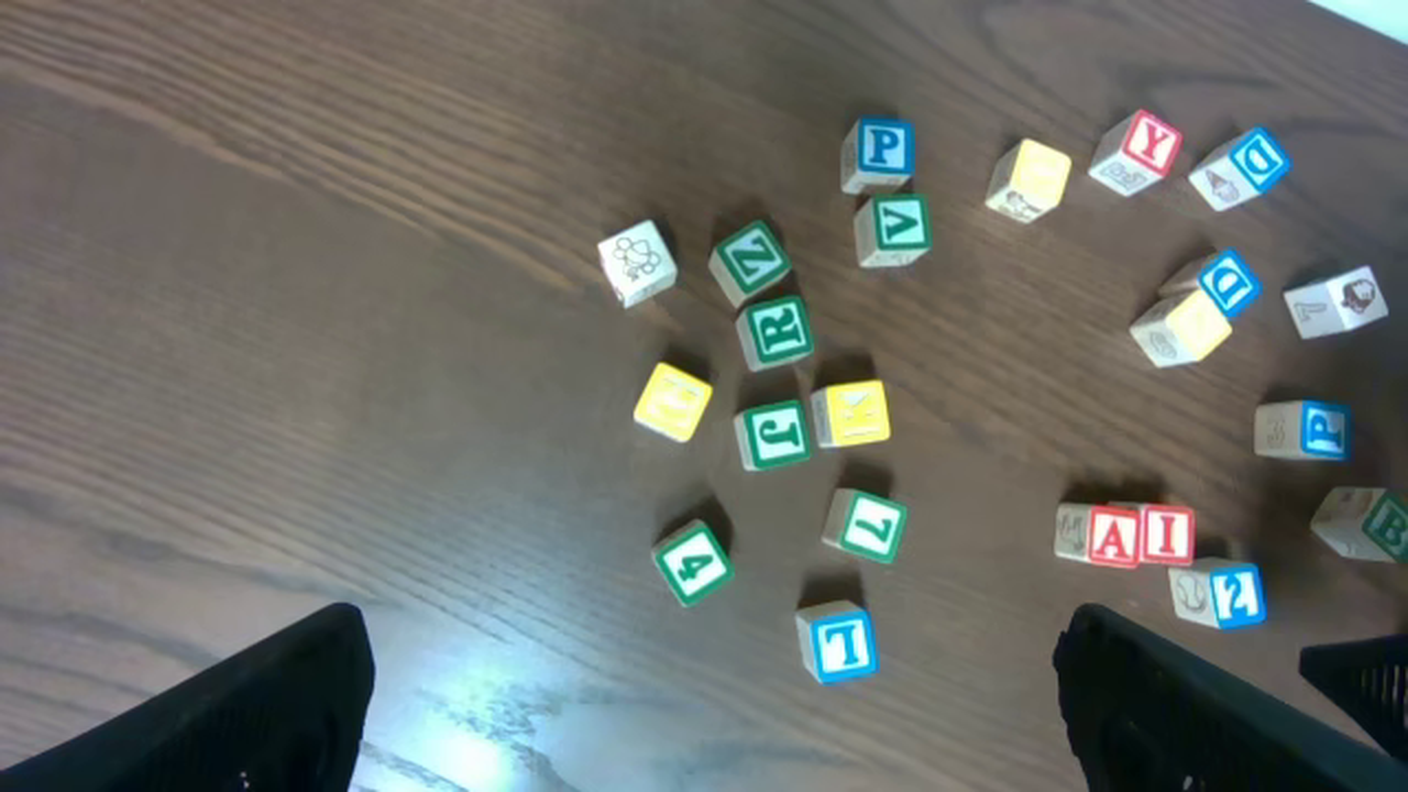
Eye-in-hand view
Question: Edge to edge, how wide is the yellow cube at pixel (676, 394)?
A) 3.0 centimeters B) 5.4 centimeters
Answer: A) 3.0 centimeters

